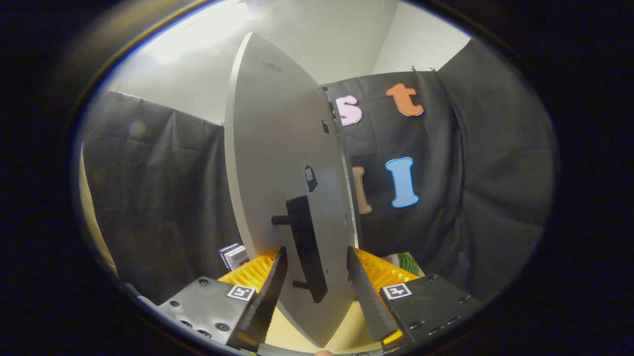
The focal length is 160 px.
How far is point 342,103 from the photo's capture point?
2.896ft

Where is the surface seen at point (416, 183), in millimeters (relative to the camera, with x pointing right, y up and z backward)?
(512, 8, -764)

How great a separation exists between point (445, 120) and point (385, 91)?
0.403 m

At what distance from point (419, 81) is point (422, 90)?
0.287 ft

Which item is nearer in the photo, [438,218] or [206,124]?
[438,218]

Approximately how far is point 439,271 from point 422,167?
2.782 feet

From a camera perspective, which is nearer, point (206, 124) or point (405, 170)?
point (405, 170)

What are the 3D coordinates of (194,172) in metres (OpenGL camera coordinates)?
(-0.799, 0.088, -0.793)

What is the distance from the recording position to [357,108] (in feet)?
2.796

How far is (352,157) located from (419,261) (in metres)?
0.892

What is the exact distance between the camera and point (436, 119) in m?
0.653

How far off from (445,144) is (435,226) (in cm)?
52.9

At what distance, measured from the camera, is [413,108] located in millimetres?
713

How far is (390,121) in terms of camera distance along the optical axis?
788mm

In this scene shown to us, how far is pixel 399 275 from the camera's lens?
0.086m

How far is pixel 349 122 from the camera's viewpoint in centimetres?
88.1

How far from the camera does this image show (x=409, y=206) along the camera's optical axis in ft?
2.615

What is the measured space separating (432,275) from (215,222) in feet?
3.491

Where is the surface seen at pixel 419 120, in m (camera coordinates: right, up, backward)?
(0.543, 0.405, -0.708)

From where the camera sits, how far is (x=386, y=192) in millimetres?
851
